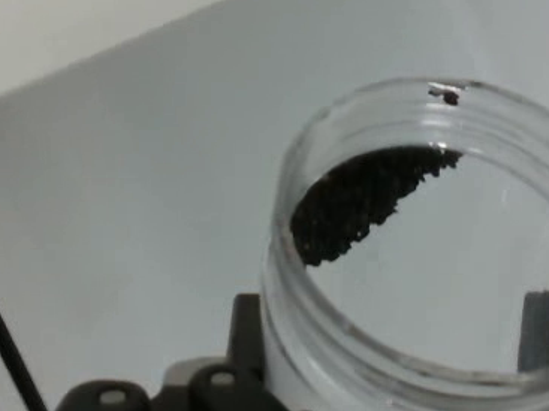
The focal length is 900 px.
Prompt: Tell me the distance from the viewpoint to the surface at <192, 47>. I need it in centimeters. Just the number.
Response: 110.0

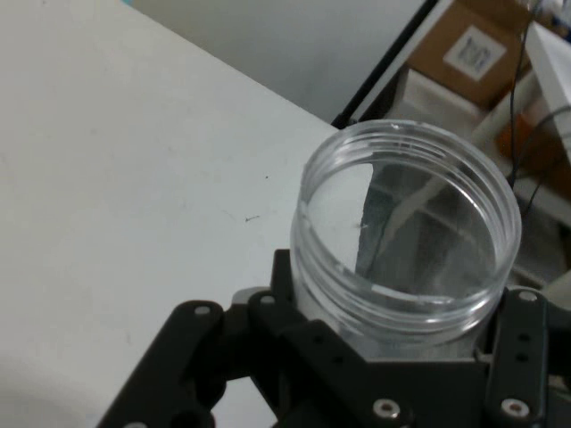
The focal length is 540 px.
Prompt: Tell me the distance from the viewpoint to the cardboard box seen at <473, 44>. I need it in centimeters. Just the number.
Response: 118.8

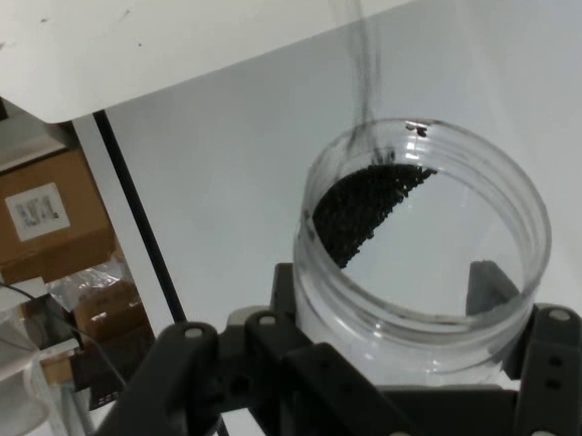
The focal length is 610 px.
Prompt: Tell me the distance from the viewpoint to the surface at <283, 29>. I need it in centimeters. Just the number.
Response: 71.9

